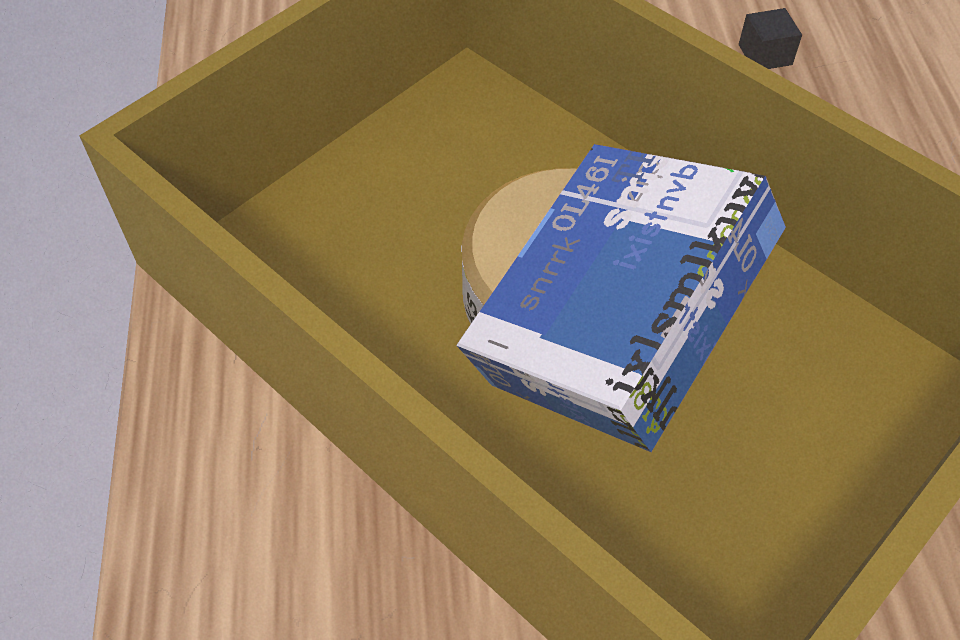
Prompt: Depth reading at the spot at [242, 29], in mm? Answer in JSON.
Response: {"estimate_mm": 513}

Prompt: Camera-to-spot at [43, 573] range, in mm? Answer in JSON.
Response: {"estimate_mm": 1048}

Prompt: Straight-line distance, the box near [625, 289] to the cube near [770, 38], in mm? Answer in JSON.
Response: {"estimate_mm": 223}

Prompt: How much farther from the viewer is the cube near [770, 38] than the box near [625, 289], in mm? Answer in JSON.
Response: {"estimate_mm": 162}

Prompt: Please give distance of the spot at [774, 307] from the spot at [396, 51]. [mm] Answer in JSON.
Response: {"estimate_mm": 202}

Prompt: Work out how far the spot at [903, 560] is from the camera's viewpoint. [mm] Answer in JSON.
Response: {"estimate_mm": 274}

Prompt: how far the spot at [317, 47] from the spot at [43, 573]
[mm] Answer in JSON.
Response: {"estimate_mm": 826}

